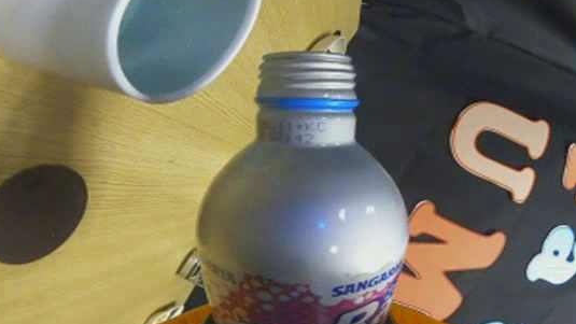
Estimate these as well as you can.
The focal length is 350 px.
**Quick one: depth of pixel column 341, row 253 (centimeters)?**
8.6

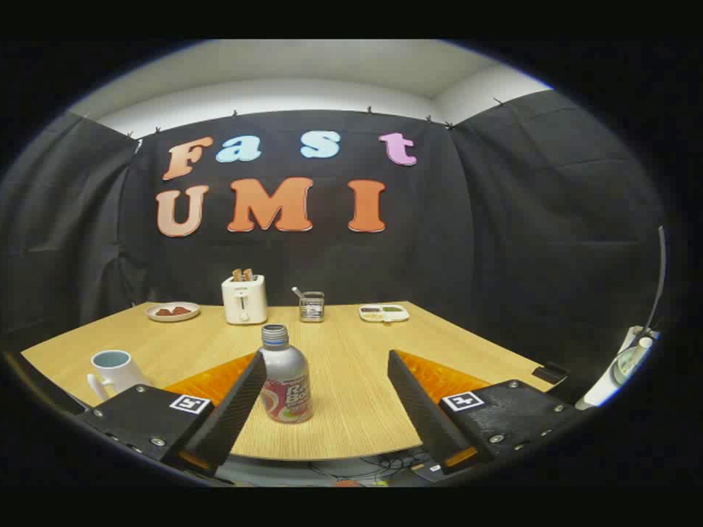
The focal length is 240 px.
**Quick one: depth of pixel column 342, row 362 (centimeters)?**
45.4

